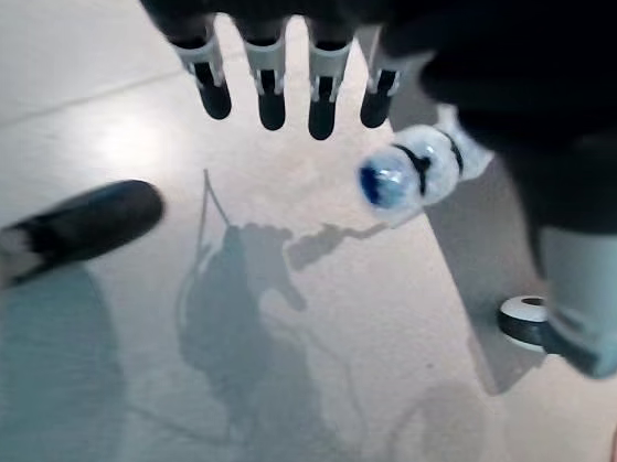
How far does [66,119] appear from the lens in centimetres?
43.1

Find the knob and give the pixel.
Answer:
(411, 169)

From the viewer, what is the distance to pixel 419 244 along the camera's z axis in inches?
22.29

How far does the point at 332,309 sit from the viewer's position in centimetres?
50.5

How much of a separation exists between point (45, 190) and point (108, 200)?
0.254 feet

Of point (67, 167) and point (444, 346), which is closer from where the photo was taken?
point (67, 167)

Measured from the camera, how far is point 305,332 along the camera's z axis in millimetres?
487

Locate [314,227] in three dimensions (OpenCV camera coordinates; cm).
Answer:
(0.8, -0.5, 51.0)

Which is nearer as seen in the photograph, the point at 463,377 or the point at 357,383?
the point at 357,383

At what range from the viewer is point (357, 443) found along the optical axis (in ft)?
1.58

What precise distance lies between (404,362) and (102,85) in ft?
1.88

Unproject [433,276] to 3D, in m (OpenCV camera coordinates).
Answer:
(0.205, 0.074, 0.568)

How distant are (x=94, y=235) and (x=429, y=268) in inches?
18.83

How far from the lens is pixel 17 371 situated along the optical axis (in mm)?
384

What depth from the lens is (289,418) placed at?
1.507 feet

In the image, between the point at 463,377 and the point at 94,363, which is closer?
the point at 94,363

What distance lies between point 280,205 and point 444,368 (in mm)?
369

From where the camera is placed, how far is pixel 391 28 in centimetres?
9.2
